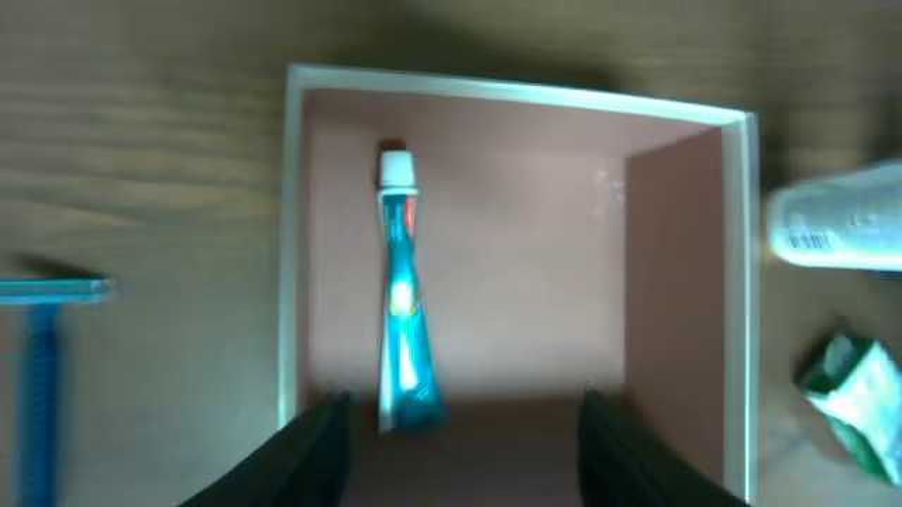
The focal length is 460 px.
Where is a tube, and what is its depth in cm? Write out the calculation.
Location: (399, 324)
Endpoints: (410, 152), (410, 428)
Apparent size = 428 - 152 = 276 px
Actual size ~ 15.4 cm
Distance from the camera = focal length * actual size / apparent size = 460 * 15.4 / 276 = 25.7 cm
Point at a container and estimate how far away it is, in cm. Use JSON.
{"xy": [522, 92], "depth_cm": 18.2}
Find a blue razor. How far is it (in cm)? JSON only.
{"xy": [41, 351], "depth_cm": 21.9}
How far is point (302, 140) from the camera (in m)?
0.174
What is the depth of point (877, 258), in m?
0.241
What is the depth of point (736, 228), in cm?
20.4
